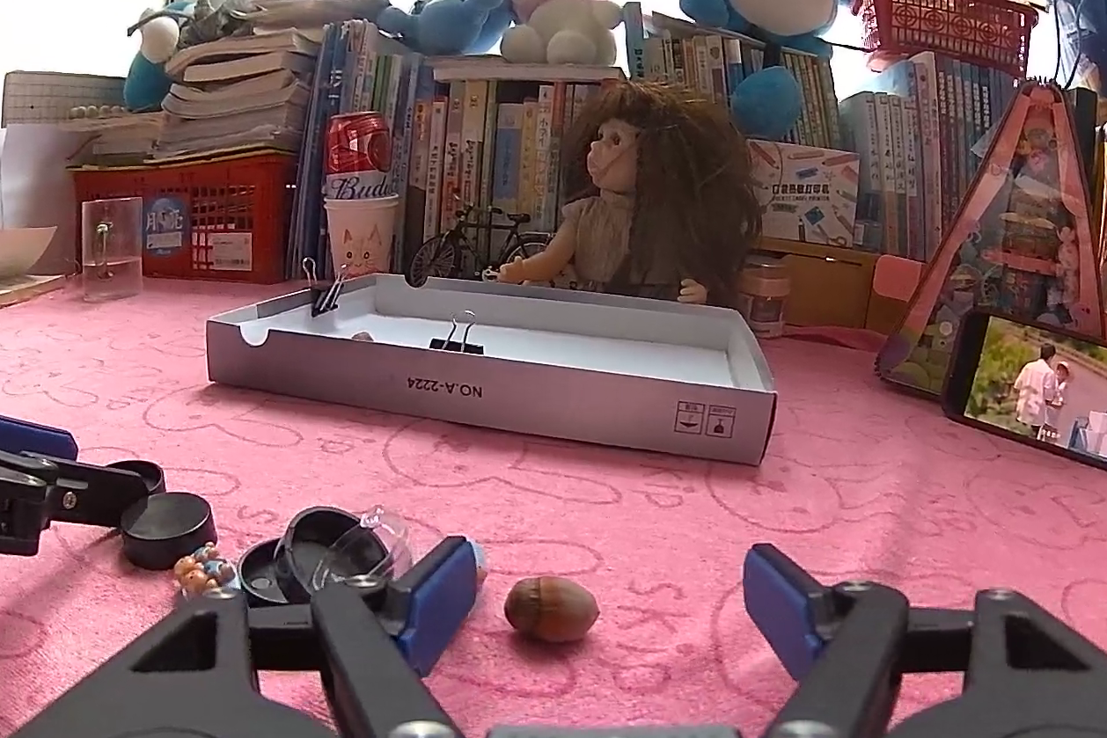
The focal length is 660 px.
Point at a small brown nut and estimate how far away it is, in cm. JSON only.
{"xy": [546, 609], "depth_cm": 16.2}
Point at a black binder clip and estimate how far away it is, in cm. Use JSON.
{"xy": [322, 291], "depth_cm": 42.6}
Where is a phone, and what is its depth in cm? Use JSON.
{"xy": [1070, 394], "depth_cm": 35.3}
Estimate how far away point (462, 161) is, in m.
0.668
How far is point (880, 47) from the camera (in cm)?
62.7
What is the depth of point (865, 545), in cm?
23.2
